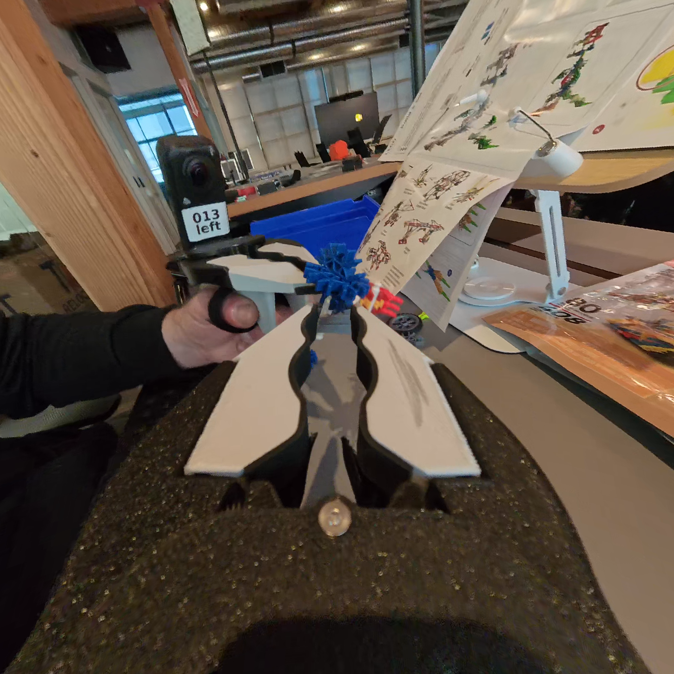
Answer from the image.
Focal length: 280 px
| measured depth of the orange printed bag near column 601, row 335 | 26.5 centimeters |
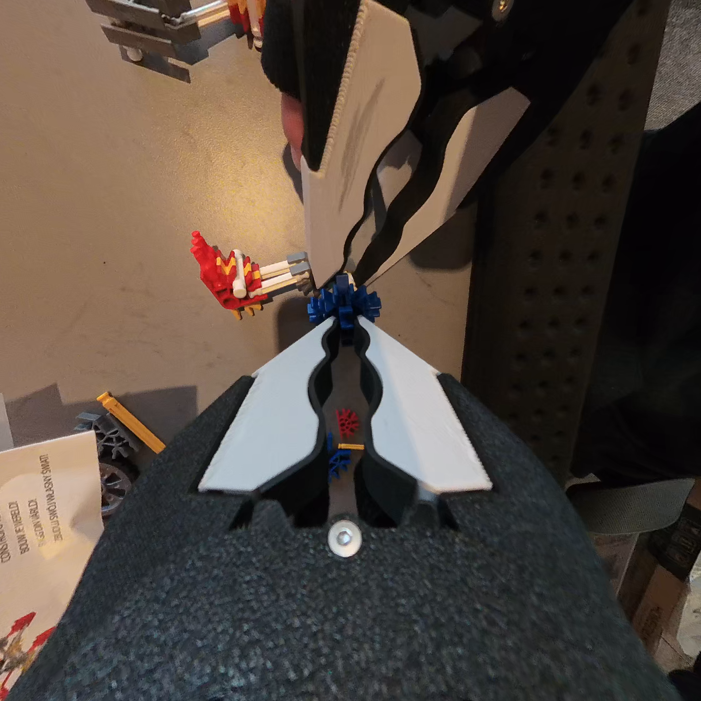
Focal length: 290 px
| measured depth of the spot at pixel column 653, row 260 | 22.6 centimeters |
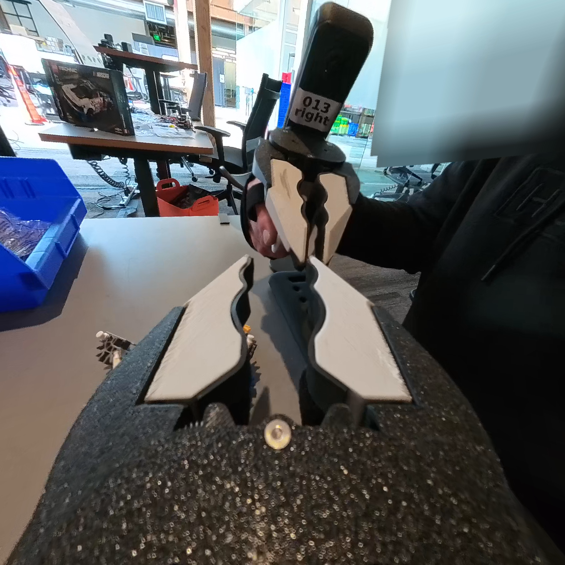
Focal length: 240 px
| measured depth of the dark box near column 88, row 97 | 118.7 centimeters |
